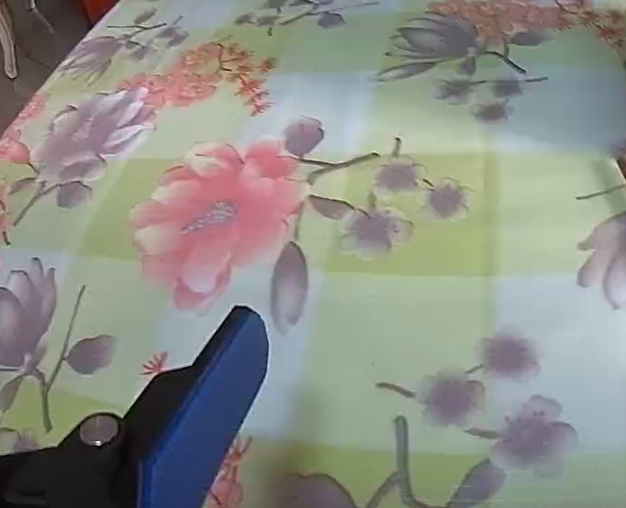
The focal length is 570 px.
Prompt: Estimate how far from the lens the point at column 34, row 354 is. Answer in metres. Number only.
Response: 0.202

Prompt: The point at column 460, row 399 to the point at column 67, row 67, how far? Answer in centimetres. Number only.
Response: 33.6

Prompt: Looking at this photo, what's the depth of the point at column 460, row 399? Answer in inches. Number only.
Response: 5.9

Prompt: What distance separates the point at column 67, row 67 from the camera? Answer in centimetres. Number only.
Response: 35.4

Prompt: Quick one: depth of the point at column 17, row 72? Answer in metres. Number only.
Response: 2.228

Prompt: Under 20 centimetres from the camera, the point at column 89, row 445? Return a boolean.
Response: true

